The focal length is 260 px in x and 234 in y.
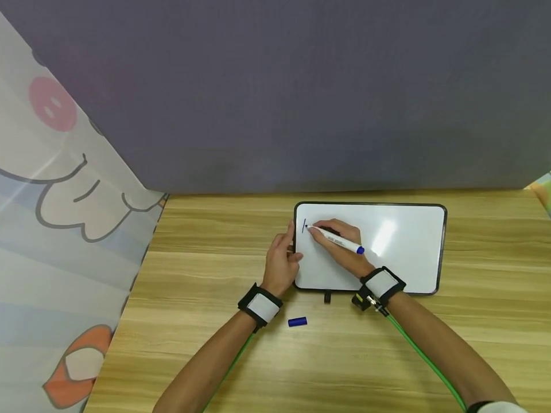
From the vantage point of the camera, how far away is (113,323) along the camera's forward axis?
1.801ft

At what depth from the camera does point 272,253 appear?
0.48 meters

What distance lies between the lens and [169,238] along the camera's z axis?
664mm

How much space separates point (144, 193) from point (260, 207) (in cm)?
28.5

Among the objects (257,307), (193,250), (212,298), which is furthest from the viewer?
(193,250)

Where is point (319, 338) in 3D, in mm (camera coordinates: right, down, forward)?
(87, 291, 512)

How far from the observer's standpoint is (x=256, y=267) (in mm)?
601

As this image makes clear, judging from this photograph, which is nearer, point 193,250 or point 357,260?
point 357,260

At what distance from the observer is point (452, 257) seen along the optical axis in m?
0.58

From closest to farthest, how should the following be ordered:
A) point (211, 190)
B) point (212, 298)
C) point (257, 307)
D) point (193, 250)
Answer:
1. point (257, 307)
2. point (212, 298)
3. point (193, 250)
4. point (211, 190)

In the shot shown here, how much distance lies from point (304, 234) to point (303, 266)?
0.07 m

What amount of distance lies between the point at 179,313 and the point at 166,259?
0.15 m

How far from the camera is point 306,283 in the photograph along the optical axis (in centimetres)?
53.7

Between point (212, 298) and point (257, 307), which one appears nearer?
point (257, 307)

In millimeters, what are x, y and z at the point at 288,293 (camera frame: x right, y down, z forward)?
(28, 204, 547)

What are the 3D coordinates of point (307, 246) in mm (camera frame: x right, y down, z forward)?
(68, 91, 536)

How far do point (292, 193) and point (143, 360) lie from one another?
1.688 ft

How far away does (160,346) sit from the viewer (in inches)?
20.72

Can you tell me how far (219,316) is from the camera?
54.9 cm

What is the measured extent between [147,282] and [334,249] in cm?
43.1

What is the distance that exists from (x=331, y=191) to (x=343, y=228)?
23.3 cm

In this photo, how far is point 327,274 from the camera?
0.54 meters
